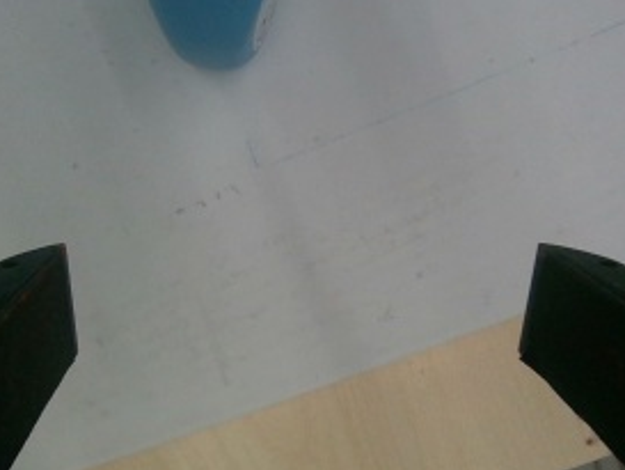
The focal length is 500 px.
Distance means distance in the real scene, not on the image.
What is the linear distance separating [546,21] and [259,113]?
0.480 ft

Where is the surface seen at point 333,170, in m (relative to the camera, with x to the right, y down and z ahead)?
(0.010, -0.032, 0.254)

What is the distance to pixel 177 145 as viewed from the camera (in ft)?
0.792

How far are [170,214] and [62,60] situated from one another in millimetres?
91

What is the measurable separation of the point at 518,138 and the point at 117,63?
0.202m

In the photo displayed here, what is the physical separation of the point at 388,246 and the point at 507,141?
7.9 cm

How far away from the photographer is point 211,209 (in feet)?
0.814

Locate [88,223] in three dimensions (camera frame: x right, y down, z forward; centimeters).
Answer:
(-11.4, -0.6, 24.1)

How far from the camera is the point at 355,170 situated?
0.255 meters

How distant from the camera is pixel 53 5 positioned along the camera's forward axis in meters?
0.224

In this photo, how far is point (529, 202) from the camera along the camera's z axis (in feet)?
0.883

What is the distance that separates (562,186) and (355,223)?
107 mm

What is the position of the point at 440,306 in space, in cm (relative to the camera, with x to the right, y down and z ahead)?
(6.6, 3.7, 27.1)

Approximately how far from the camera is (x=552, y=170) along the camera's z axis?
0.268m

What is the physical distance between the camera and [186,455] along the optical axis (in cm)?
26.5

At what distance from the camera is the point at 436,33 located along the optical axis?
25.0 cm

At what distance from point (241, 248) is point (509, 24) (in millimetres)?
171

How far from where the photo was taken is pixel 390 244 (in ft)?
0.862
